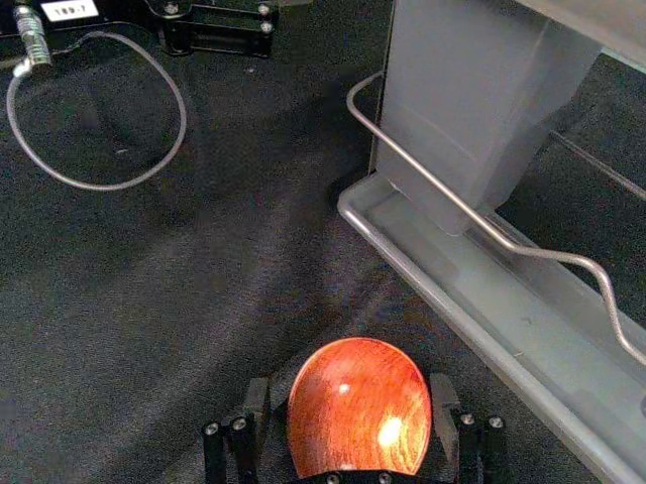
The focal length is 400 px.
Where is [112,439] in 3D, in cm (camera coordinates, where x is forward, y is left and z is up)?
(18.8, 10.0, -9.4)

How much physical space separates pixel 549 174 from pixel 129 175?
27.9 centimetres

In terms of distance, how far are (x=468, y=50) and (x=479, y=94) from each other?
14 mm

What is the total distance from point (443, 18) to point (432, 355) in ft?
0.50

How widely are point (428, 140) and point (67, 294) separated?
0.692ft

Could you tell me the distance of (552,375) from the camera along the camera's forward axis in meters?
0.19

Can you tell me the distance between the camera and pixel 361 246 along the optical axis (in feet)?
0.77

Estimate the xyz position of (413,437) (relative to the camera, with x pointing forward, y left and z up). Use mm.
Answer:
(168, -39, -83)

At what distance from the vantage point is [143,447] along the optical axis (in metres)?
0.19

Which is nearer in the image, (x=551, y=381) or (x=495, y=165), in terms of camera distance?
(x=495, y=165)

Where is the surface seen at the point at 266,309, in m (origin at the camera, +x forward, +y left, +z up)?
(0.218, 0.030, -0.036)

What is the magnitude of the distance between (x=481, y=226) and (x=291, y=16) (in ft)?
0.99

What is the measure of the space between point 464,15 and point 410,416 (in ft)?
0.50

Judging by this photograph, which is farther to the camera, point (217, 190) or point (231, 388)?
point (217, 190)

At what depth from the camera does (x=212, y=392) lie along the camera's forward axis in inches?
7.80

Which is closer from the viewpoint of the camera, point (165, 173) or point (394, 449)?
point (394, 449)

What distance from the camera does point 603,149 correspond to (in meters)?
0.28

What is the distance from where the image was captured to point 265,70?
1.047 ft

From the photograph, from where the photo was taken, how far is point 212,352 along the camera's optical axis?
20.8 cm

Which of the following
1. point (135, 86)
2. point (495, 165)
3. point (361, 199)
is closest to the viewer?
point (495, 165)

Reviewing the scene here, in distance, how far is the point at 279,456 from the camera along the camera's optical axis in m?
0.18

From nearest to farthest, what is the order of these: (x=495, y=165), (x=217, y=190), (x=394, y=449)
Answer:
(x=495, y=165)
(x=394, y=449)
(x=217, y=190)

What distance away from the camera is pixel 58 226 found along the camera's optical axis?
0.809 ft
